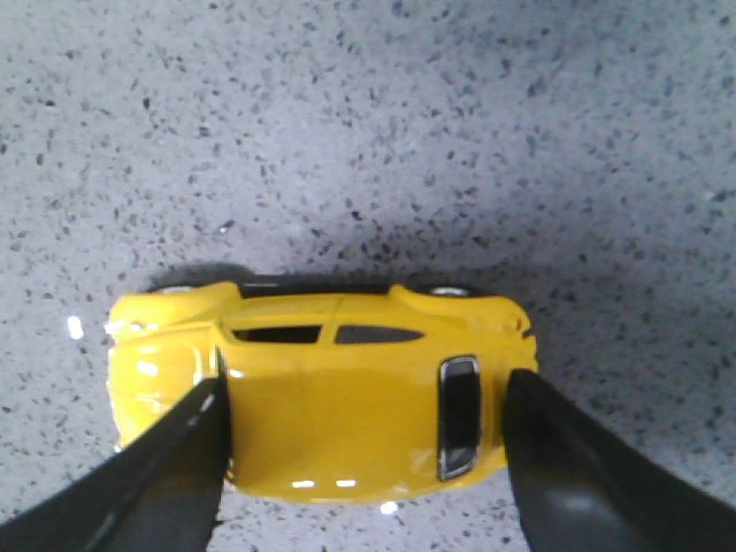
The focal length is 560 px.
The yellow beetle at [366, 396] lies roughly 0.4 inches from the fingertips.
